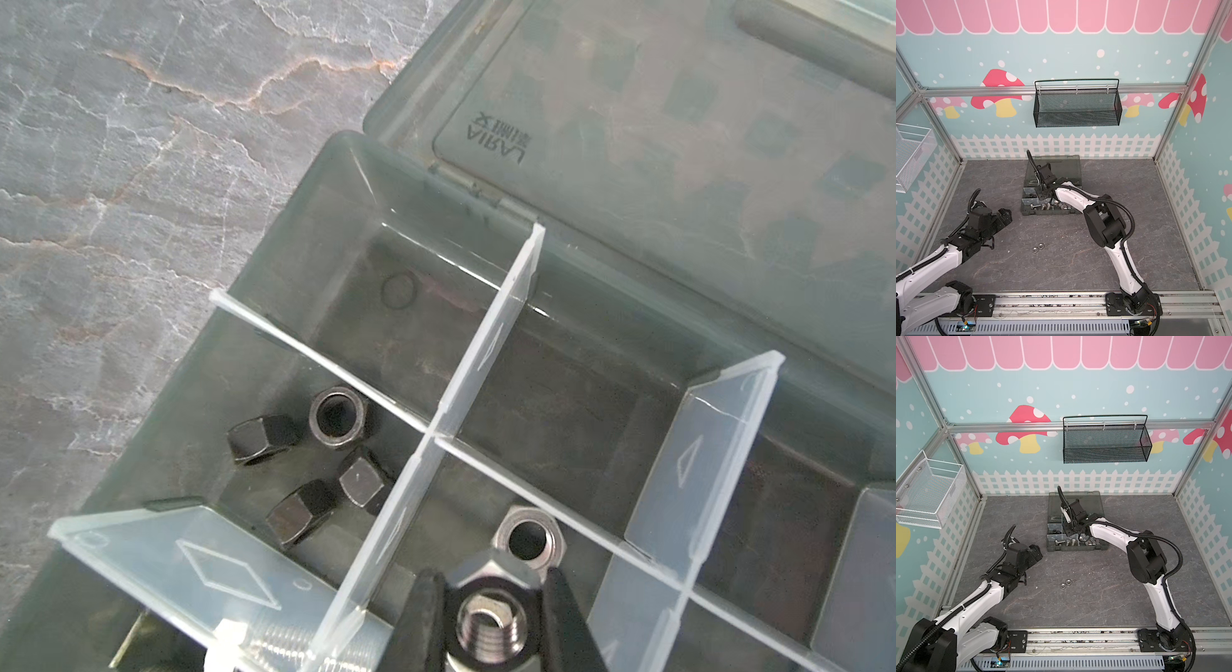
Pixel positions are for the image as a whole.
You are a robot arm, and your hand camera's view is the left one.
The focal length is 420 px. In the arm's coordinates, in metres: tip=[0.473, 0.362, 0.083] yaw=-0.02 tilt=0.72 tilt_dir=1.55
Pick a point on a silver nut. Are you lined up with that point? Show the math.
Silver nut: at (491, 629)
Going straight down, the gripper lands at: (488, 600)
Error right in the picture ≈ 0.000 m
Error up in the picture ≈ -0.004 m
Picture right, in the arm's axes = (cos(yaw), sin(yaw)) = (cos(-0.02), sin(-0.02)) = (1.000, -0.020)
Picture up, in the arm's axes = (-sin(yaw), cos(yaw)) = (0.020, 1.000)
Move = error right × picture right + error up × picture up = 0.000 × (1.000, -0.020) + (-0.004) × (0.020, 1.000) = (0.000, -0.004) m
New position = tip + move = (0.473, 0.362) + (0.000, -0.004) = (0.473, 0.358) m
Distance to move = √(0.000² + (-0.004)²) = 0.004 m
Lined up (within 0.02 m)? 0.004 < 0.02, so yes
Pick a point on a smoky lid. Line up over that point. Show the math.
Smoky lid: at (814, 163)
Going straight down, the gripper lands at: (488, 600)
Error right in the picture ≈ 0.145 m
Error up in the picture ≈ 0.150 m
Picture right, in the arm's axes = (cos(yaw), sin(yaw)) = (cos(-0.02), sin(-0.02)) = (1.000, -0.020)
Picture up, in the arm's axes = (-sin(yaw), cos(yaw)) = (0.020, 1.000)
Move = error right × picture right + error up × picture up = 0.145 × (1.000, -0.020) + 0.150 × (0.020, 1.000) = (0.148, 0.147) m
New position = tip + move = (0.473, 0.362) + (0.148, 0.147) = (0.621, 0.509) m
Distance to move = √(0.148² + 0.147²) = 0.209 m
Already lined up (within 0.02 m)? 0.209 ≥ 0.02, so no
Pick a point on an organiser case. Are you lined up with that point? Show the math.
Organiser case: at (319, 195)
Going straight down, the gripper lands at: (488, 600)
Error right in the picture ≈ -0.056 m
Error up in the picture ≈ 0.110 m
Picture right, in the arm's axes = (cos(yaw), sin(yaw)) = (cos(-0.02), sin(-0.02)) = (1.000, -0.020)
Picture up, in the arm's axes = (-sin(yaw), cos(yaw)) = (0.020, 1.000)
Move = error right × picture right + error up × picture up = -0.056 × (1.000, -0.020) + 0.110 × (0.020, 1.000) = (-0.054, 0.111) m
New position = tip + move = (0.473, 0.362) + (-0.054, 0.111) = (0.419, 0.473) m
Distance to move = √((-0.054)² + 0.111²) = 0.123 m
Lined up (within 0.02 m)? 0.123 ≥ 0.02, so no
